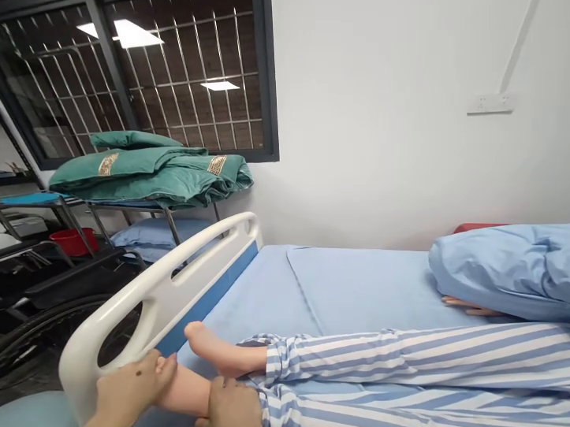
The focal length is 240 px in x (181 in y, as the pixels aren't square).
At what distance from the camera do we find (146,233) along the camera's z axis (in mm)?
1482

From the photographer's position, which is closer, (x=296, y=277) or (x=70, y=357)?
(x=70, y=357)

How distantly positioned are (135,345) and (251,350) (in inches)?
8.78

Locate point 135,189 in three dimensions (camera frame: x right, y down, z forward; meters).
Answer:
(-0.683, -0.138, 1.124)

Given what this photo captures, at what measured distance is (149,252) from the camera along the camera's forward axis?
61.07 inches

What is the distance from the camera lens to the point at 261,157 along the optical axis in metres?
1.53

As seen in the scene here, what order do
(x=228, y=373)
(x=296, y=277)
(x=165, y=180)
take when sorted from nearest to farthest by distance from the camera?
(x=228, y=373)
(x=296, y=277)
(x=165, y=180)

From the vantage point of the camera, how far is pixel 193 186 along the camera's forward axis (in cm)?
109.3

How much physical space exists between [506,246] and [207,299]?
79.7cm

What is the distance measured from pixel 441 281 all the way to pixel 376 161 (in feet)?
2.62

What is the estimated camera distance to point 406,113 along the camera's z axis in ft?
4.02

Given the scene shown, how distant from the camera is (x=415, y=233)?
4.067 feet

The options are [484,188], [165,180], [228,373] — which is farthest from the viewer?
[484,188]

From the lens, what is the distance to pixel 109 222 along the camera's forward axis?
2319 mm

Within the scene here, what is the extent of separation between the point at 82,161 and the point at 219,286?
46.95 inches

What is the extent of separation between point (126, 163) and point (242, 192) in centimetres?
60.2

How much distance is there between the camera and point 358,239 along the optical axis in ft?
4.28

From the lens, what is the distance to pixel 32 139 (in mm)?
1781

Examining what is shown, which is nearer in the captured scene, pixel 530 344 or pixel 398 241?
pixel 530 344

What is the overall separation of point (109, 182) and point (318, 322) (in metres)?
1.28

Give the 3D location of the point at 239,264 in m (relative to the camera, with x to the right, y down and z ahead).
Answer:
(-0.168, 0.251, 0.867)

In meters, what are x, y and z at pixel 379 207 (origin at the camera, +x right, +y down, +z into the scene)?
(0.472, -0.034, 1.260)

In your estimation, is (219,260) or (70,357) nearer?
(70,357)
